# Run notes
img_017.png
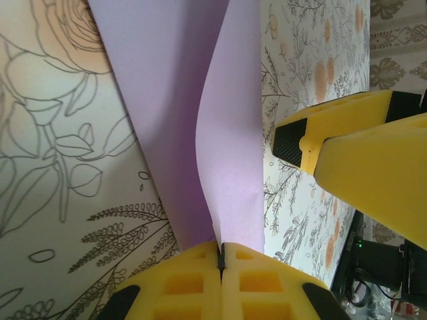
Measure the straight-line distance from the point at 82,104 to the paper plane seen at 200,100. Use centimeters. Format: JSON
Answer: {"result_cm": 4}
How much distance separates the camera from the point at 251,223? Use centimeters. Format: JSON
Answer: {"result_cm": 12}
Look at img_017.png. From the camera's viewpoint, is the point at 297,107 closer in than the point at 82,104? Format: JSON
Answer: {"result": false}
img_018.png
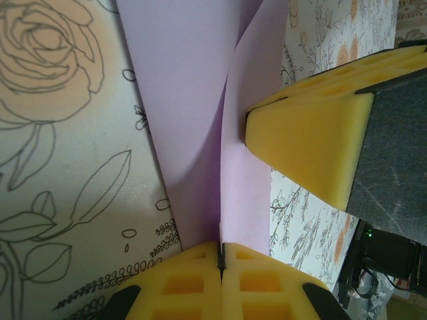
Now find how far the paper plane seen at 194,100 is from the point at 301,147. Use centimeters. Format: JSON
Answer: {"result_cm": 4}
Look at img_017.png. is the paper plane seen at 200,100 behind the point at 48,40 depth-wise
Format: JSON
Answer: {"result": true}
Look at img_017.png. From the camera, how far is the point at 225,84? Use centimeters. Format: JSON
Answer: {"result_cm": 9}
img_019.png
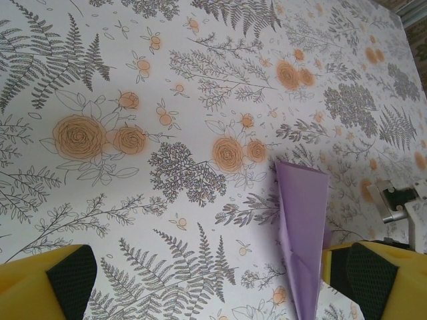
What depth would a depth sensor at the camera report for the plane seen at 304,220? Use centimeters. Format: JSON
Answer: {"result_cm": 28}
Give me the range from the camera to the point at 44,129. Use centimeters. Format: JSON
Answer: {"result_cm": 21}
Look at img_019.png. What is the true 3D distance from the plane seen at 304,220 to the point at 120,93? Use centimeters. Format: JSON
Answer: {"result_cm": 23}
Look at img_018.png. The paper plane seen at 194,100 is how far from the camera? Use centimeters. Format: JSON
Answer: {"result_cm": 8}
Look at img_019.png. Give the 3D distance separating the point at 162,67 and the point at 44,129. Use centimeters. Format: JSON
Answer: {"result_cm": 13}
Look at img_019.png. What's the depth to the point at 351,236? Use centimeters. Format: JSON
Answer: {"result_cm": 36}
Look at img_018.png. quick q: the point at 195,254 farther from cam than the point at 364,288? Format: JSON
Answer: {"result": false}
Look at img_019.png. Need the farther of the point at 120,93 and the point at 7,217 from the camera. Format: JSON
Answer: {"result": "point at 120,93"}
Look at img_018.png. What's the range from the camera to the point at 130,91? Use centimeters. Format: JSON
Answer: {"result_cm": 6}
